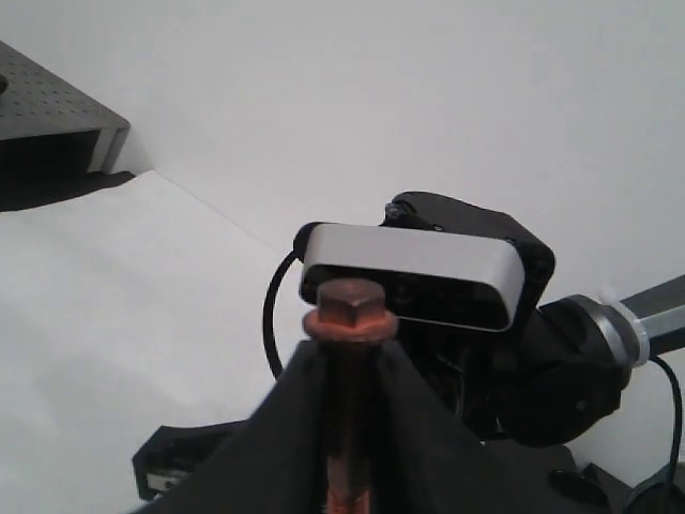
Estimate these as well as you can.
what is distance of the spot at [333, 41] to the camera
69.4 centimetres.
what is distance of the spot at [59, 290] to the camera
50.2 centimetres.
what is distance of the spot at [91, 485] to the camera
36.2 centimetres.
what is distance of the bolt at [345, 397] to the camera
10.4 centimetres.
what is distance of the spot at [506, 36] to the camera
64.2 centimetres.
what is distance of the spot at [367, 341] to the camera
10.2 centimetres.
